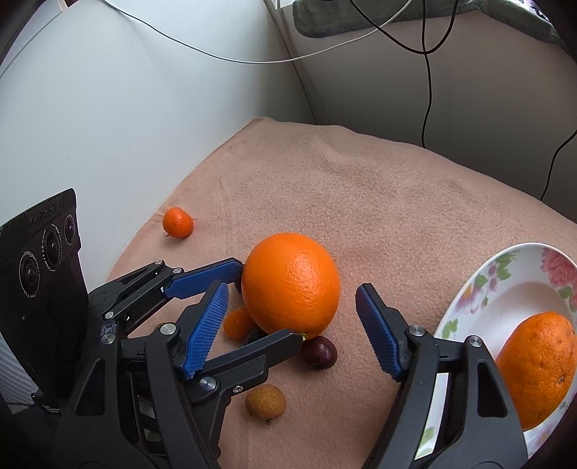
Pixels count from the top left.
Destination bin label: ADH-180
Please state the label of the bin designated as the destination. The destination bin is labelled ADH-180.
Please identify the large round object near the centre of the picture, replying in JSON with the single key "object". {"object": "orange fruit"}
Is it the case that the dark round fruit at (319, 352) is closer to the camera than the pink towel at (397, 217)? Yes.
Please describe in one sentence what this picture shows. A black gripper with blue pads is positioned around a large orange fruit on a light brown surface, with several smaller fruits nearby and a floral plate holding another orange fruit at the right.
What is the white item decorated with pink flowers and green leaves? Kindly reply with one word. Plate
